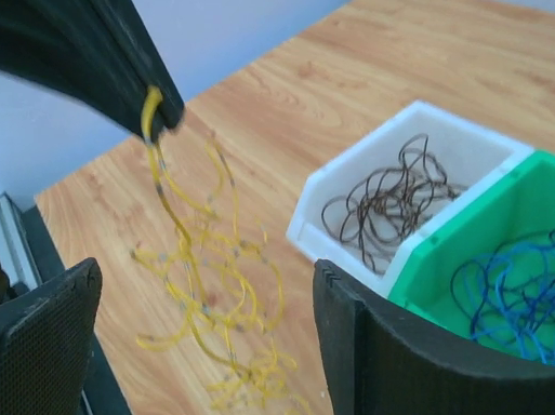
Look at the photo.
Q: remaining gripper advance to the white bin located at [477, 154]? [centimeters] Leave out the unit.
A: 22.6
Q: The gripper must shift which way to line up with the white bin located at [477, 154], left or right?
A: right
